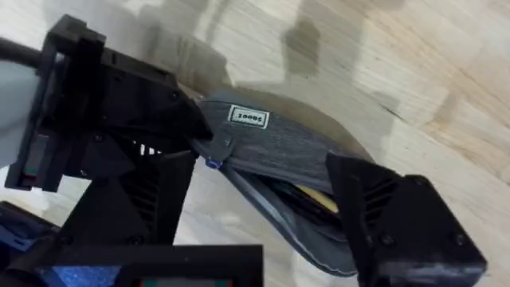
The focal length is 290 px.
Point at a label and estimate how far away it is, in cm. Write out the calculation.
Location: (250, 116)
Edge pixels: (228, 112), (267, 121)
Span in pixels = sqrt((267 - 228)**2 + (121 - 112)**2) = 40 px
Physical span ~ 3.7 cm
Depth = focal length * physical span / span in pixels = 290 * 3.7 / 40 = 26.8 cm
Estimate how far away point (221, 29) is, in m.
0.282
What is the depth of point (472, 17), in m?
0.252
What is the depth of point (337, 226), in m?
0.323
